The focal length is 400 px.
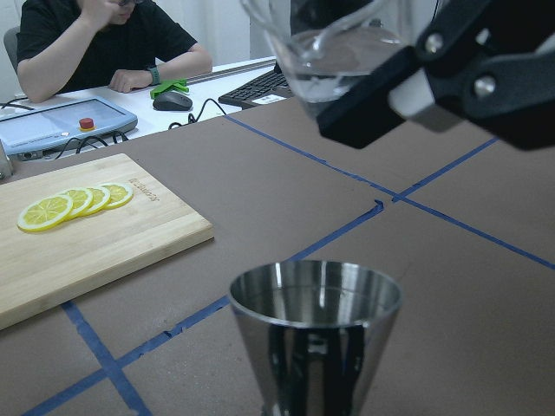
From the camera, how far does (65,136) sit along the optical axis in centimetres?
85.8

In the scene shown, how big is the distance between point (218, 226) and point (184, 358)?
182mm

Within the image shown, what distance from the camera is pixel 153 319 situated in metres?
0.349

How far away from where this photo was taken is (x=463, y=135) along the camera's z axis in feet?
2.408

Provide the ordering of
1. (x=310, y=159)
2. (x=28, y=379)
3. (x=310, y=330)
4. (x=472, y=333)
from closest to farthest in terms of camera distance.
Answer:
(x=310, y=330), (x=28, y=379), (x=472, y=333), (x=310, y=159)

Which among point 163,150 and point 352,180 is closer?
point 352,180

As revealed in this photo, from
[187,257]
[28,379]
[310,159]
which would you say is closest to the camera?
[28,379]

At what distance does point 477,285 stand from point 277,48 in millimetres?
353

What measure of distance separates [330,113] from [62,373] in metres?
0.292

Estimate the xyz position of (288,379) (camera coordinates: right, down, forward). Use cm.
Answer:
(0.3, 4.2, 10.0)

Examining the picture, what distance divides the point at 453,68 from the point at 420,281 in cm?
33.3

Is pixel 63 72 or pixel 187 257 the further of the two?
pixel 63 72

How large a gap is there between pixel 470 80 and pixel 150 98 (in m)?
1.197

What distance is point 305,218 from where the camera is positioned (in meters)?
0.488

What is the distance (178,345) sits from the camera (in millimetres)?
327

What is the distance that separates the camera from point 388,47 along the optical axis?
0.119 m

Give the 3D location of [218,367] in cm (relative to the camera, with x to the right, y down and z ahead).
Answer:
(-4.5, 12.1, 31.0)

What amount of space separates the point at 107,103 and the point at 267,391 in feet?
3.496

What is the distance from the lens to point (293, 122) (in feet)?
2.507

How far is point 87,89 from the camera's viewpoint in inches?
48.44

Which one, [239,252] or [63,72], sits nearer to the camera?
[239,252]

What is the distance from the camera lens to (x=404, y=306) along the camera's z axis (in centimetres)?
37.0

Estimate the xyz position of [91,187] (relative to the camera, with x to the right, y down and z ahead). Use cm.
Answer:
(-22.4, -2.7, 48.5)
